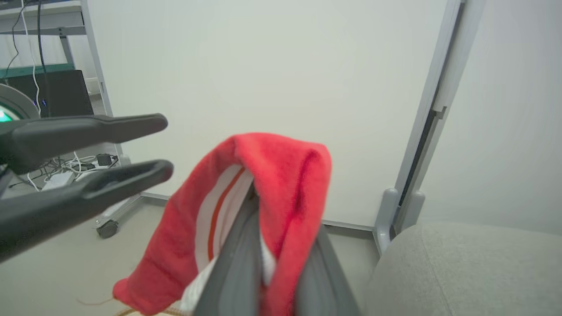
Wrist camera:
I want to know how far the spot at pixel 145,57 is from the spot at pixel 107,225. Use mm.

~590 millimeters

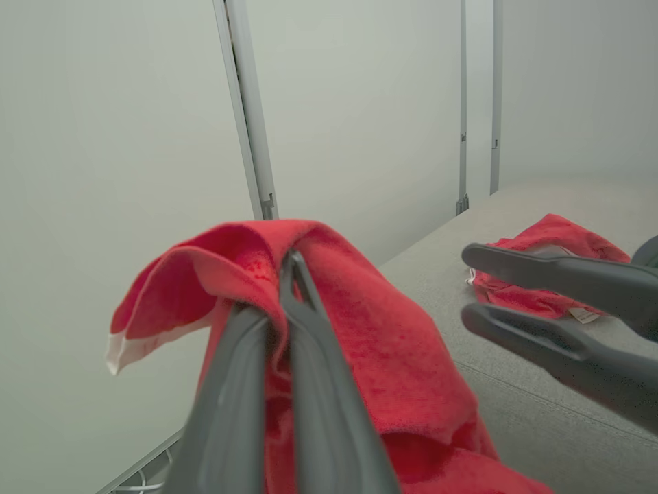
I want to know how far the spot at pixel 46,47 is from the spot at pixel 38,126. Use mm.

~115 millimeters

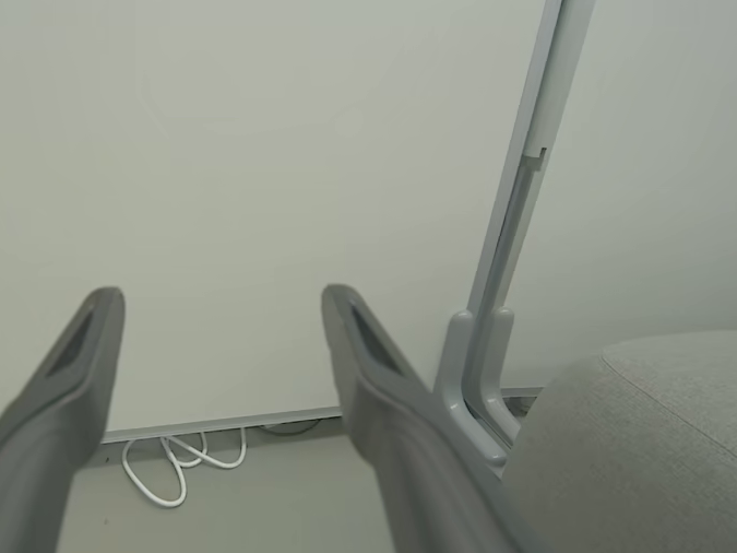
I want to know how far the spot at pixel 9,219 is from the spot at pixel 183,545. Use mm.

~478 millimeters

